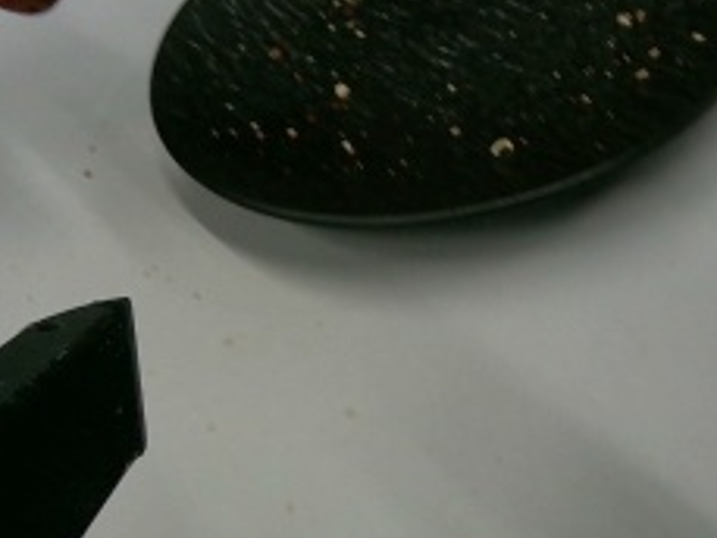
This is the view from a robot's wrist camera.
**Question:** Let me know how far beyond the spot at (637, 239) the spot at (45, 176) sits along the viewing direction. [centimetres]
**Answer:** 9.1 centimetres

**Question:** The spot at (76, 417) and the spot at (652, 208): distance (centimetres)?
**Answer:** 15.7 centimetres

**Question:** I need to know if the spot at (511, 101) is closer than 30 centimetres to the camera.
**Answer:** Yes

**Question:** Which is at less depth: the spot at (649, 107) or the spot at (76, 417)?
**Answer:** The spot at (76, 417)

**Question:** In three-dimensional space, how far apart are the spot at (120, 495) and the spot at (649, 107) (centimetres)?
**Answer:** 17.1 centimetres

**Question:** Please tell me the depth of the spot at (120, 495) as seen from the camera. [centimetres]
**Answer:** 17.3 centimetres

